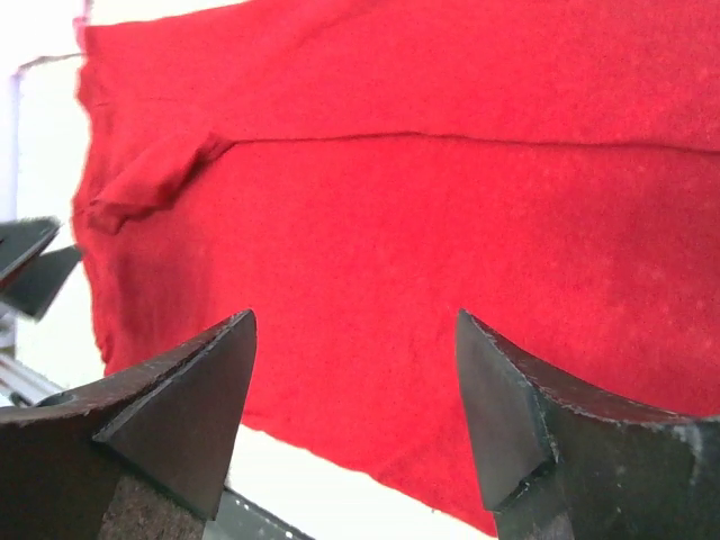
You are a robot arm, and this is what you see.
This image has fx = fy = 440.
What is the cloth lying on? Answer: A white surface
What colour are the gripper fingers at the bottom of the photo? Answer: The gripper fingers are dark grey, close to black.
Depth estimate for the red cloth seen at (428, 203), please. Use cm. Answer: 29.9
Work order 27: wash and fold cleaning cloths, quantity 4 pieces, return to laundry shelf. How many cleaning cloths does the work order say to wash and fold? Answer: 4 pieces
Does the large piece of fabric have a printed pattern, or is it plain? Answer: It is plain, with no printed pattern, just some folds and creases.
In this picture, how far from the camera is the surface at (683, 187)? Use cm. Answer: 22.5
